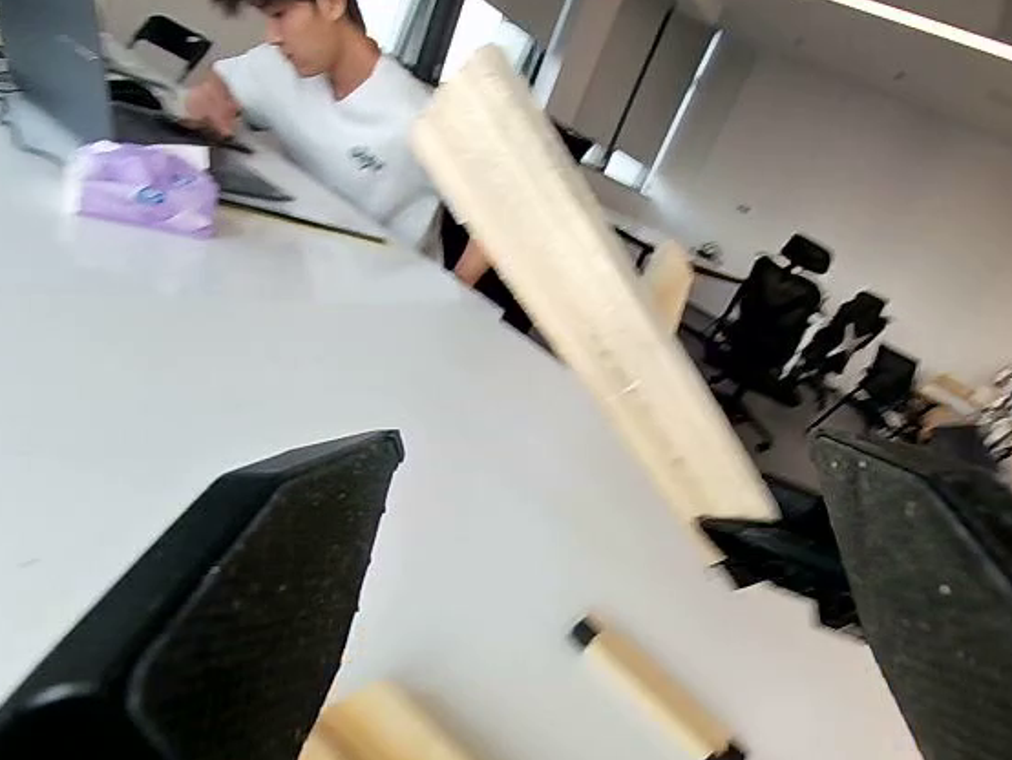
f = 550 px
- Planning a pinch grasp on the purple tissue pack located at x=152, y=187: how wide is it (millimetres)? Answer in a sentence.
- Measured across, the purple tissue pack located at x=152, y=187 comes to 82 mm.
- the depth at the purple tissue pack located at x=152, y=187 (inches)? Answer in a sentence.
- The purple tissue pack located at x=152, y=187 sits 22.5 in from the camera.
